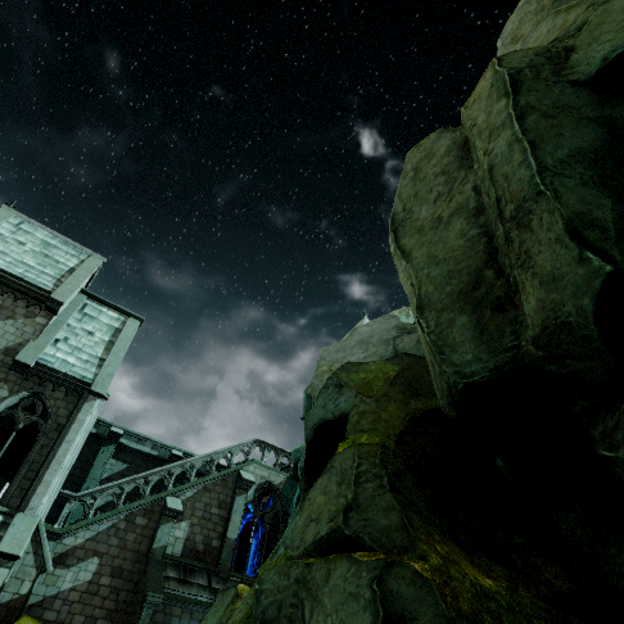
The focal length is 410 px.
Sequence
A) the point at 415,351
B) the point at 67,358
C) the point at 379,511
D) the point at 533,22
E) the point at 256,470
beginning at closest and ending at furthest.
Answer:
the point at 379,511 < the point at 533,22 < the point at 415,351 < the point at 67,358 < the point at 256,470

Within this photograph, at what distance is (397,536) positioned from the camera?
4.27 m

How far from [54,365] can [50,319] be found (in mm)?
2522

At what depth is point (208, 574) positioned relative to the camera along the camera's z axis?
17332 millimetres

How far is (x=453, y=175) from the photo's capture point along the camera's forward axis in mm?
6463

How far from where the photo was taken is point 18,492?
14.9 metres

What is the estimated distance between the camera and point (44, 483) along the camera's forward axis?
15.2 metres

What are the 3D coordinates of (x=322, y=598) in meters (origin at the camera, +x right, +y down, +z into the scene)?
(0.11, 2.86, 4.00)

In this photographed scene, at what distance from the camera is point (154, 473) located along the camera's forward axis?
18.5 m

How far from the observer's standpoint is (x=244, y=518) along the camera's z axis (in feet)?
82.6

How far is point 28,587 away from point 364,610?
15985 mm

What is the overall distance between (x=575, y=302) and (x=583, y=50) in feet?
12.5

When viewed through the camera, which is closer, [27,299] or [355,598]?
[355,598]

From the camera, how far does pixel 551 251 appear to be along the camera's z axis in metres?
3.80

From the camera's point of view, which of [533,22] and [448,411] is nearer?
[448,411]

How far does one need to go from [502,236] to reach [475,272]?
0.51 meters

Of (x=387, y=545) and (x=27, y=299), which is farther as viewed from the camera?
(x=27, y=299)

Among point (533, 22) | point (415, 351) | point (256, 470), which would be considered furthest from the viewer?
point (256, 470)

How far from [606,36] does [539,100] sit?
4.21ft

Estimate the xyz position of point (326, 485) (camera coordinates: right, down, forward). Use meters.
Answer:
(0.20, 2.26, 5.25)

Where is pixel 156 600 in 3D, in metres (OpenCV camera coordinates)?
(-5.69, 10.56, 14.64)

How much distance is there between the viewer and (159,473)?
735 inches

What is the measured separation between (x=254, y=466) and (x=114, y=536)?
7208mm
